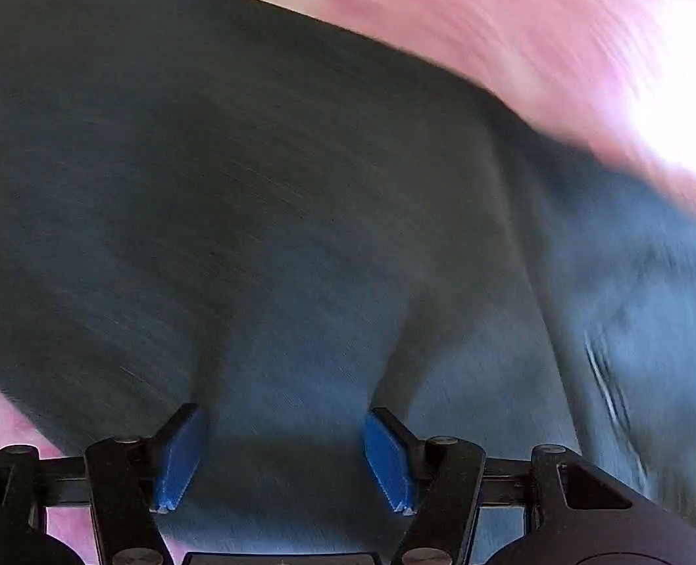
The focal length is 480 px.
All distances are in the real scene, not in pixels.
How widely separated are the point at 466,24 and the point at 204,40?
0.145 meters

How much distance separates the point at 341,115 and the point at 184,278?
99 millimetres

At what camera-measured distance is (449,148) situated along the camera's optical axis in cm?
21.4

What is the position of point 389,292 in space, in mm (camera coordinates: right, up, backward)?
(15, -4, -180)

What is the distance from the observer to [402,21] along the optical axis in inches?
9.32

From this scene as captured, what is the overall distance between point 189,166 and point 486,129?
0.141 metres

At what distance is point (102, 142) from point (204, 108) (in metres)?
0.044

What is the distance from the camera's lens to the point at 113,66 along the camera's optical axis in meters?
0.185

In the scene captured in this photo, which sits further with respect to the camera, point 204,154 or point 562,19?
point 562,19

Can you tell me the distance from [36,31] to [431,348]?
0.235 m

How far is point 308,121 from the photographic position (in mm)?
197

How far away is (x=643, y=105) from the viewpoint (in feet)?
0.893

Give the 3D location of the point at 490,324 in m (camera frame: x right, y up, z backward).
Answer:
(0.058, -0.016, -0.194)

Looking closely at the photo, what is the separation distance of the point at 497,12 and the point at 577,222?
0.137 m

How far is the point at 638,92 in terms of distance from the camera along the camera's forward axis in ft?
0.898

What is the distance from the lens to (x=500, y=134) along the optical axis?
9.01 inches

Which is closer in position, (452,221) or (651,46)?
(452,221)

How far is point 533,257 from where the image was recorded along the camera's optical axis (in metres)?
0.211

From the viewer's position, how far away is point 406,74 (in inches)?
8.83

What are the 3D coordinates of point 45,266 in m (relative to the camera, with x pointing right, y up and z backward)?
(-0.109, 0.007, -0.155)

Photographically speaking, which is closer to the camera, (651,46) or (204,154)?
(204,154)
